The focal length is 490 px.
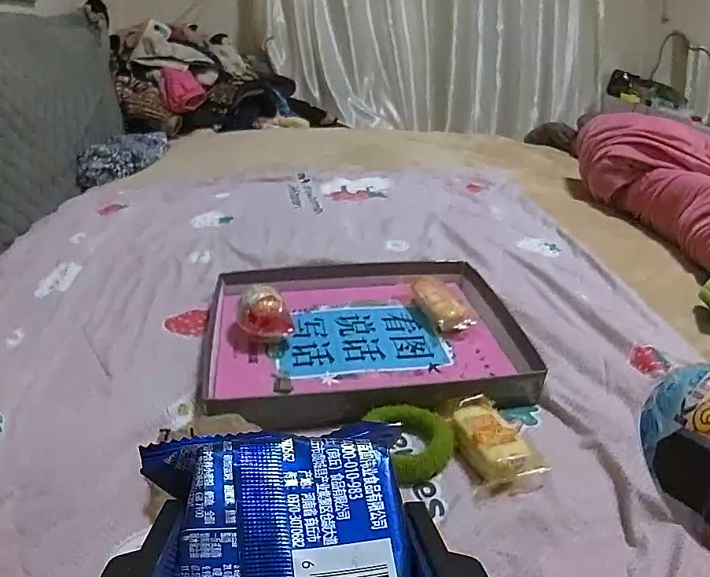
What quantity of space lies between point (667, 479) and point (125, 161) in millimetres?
1372

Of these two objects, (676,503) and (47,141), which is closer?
(676,503)

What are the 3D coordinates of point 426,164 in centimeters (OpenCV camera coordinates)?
(18.5, -32.0, 121.1)

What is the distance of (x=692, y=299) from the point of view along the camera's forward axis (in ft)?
2.12

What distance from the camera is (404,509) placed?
105 mm

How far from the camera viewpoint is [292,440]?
0.355ft

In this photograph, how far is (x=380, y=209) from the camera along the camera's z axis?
2.659ft

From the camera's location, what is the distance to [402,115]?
103.53 inches

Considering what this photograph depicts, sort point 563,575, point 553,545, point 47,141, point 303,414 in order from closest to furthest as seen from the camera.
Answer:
point 563,575 → point 553,545 → point 303,414 → point 47,141

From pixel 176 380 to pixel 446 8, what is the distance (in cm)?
277.3

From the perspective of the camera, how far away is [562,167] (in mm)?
1392

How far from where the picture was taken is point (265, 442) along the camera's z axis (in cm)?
10.7

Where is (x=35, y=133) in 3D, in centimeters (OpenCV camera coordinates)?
(-75.3, -42.6, 96.9)

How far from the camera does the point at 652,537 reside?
10.58 inches

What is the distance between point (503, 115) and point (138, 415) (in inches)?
115.62

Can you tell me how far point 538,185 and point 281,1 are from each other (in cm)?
196.0

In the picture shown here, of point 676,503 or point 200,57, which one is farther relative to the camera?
point 200,57

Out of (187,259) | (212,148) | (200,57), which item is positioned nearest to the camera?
(187,259)

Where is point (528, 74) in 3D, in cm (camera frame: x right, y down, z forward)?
(110.2, -138.4, 272.5)

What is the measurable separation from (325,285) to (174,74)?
1.55 meters

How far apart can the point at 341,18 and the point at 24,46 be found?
179.4 cm

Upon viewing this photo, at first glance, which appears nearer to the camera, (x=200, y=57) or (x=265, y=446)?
(x=265, y=446)

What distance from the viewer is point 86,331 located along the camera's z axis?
48.3 centimetres
